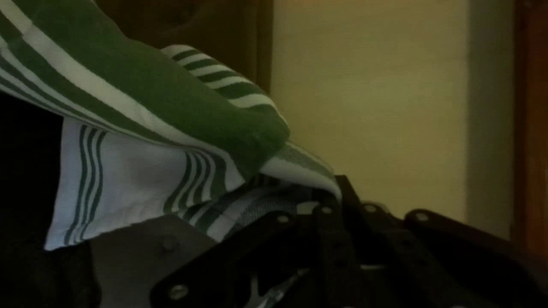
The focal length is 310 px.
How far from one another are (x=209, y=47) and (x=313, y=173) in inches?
14.94

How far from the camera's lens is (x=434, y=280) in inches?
3.11

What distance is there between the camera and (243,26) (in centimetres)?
46.3

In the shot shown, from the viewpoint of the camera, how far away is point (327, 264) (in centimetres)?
8.8

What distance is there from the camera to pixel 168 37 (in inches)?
18.98

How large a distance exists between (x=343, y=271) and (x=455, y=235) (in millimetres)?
50

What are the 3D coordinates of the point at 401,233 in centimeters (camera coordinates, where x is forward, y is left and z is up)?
(10.3, -4.1, -2.6)

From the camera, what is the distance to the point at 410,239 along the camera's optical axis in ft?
0.33

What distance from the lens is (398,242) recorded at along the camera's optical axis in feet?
0.32

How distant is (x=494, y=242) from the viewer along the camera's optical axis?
0.10 m

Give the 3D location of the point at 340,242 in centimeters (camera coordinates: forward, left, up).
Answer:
(9.7, -2.0, -2.7)

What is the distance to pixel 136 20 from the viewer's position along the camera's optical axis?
0.48 metres

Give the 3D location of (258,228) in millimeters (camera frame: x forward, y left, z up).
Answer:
(113, 6, -26)

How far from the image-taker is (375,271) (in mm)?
94
